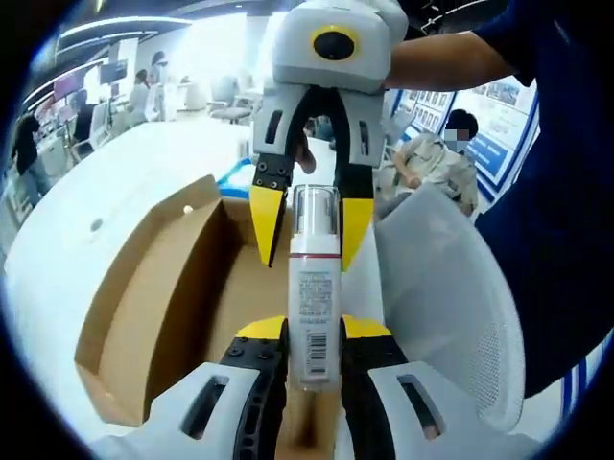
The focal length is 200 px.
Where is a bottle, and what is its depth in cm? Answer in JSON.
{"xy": [314, 287], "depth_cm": 9.8}
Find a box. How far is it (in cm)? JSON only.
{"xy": [163, 287], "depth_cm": 15.1}
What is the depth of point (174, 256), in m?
0.189
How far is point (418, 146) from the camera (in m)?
1.094
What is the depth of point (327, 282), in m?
0.099
